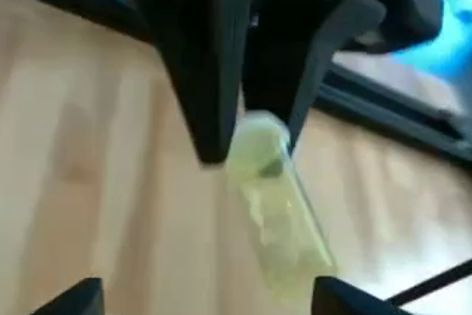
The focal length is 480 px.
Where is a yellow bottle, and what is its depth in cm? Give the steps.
Position in the image: (293, 254)
Endpoints: (244, 117), (308, 297)
Size in pixels = √((308 − 244)² + (297 − 117)²) = 191 px
True size ≈ 6.6 cm
Depth = focal length × true size ÷ size in pixels = 480 × 6.6 ÷ 191 = 16.6 cm
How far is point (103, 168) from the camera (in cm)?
35.7
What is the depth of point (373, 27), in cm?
18.4
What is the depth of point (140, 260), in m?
0.33
